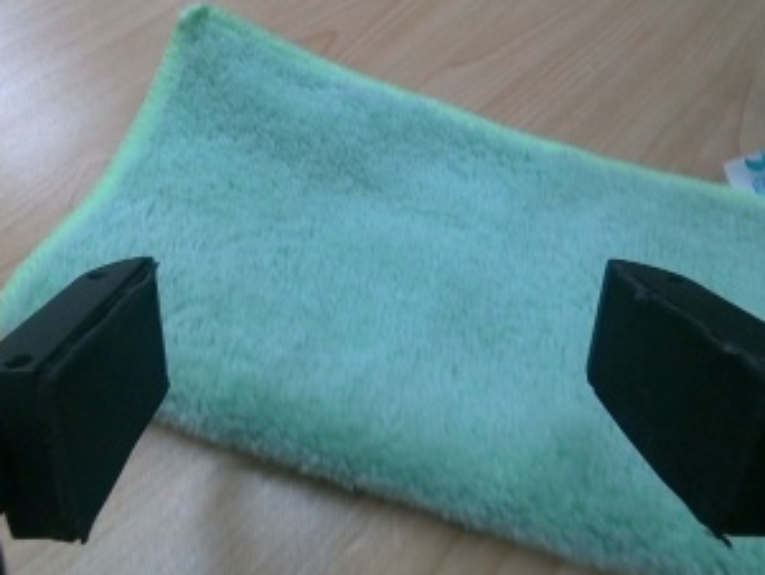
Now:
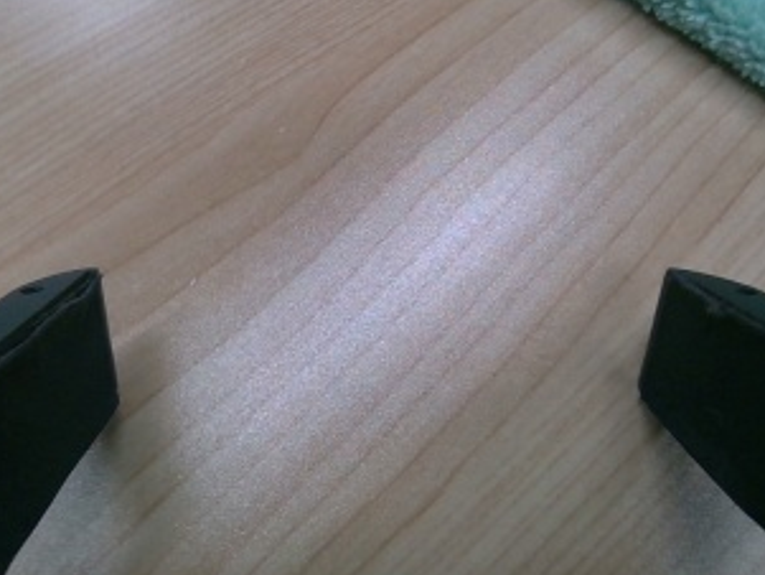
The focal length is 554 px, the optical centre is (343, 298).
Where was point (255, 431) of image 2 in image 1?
out of view
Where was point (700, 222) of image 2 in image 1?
out of view
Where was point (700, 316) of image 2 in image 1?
on the gripper
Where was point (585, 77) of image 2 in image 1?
out of view
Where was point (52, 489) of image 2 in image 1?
on the gripper
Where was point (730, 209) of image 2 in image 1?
out of view
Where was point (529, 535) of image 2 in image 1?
out of view
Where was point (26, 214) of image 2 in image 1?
out of view
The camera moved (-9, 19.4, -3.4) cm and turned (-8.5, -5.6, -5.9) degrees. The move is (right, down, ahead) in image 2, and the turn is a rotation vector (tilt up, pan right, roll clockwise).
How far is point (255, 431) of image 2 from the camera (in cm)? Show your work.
In image 1: out of view, so can't triangulate
Depth ≈ 9.7 cm
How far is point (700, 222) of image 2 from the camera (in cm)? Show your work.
In image 1: out of view, so can't triangulate
Depth ≈ 11.1 cm
